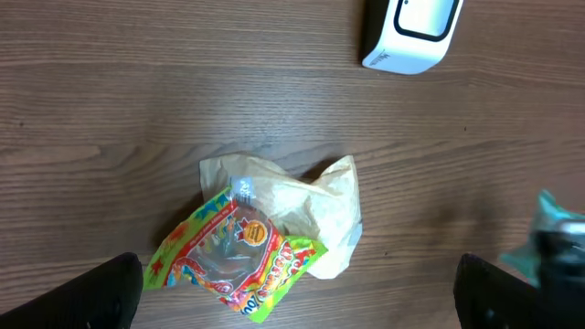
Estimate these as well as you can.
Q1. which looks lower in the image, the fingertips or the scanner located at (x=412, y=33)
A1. the fingertips

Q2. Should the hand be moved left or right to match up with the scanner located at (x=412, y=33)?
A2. right

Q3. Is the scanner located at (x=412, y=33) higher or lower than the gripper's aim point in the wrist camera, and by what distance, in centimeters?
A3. up: 6.0

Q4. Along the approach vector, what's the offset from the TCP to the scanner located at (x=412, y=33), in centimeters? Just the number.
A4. 29.3

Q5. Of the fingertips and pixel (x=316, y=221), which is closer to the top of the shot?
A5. pixel (x=316, y=221)

